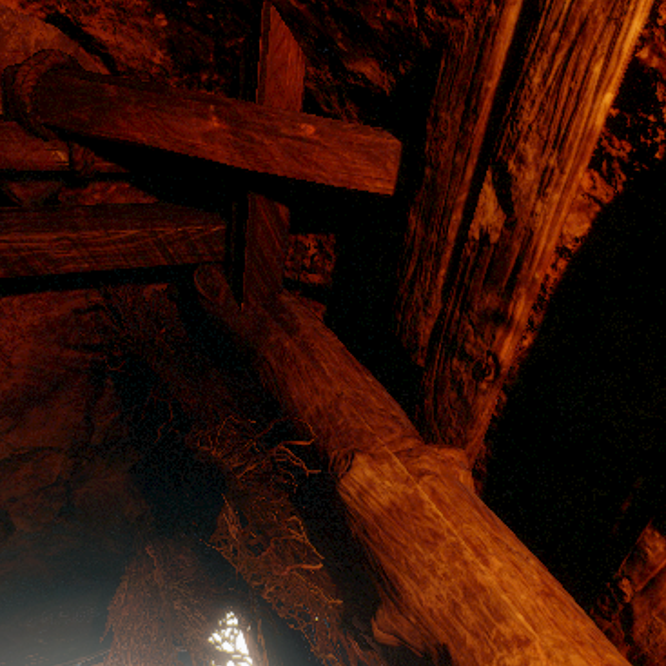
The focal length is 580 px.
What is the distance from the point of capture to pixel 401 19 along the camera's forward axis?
1586mm

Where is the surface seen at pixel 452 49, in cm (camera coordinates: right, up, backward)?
(29, 68, -150)

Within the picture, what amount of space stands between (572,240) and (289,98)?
100 centimetres

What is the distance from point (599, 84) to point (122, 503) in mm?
2880

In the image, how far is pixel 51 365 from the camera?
2.58m

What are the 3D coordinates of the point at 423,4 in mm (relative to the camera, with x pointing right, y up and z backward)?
(219, 799, -1510)

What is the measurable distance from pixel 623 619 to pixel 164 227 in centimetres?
189

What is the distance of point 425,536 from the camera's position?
4.48 feet

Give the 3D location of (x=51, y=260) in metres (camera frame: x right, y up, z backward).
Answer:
(-1.00, 0.25, -2.05)

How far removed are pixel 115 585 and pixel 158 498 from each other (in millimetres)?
649

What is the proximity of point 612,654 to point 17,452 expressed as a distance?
2586 millimetres

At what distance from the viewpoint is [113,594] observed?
3.15m

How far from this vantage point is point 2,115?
2.00 metres

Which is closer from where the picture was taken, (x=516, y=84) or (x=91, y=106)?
(x=516, y=84)

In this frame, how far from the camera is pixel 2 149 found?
1962 mm

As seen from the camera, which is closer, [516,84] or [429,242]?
[516,84]

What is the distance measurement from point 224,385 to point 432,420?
3.56 feet

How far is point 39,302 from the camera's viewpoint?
2.43m

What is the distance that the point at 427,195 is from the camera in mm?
1640

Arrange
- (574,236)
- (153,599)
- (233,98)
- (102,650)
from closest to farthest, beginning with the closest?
1. (574,236)
2. (233,98)
3. (153,599)
4. (102,650)

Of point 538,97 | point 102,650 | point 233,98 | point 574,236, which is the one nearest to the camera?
point 538,97

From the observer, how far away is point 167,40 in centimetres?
201

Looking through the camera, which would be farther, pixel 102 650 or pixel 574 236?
pixel 102 650
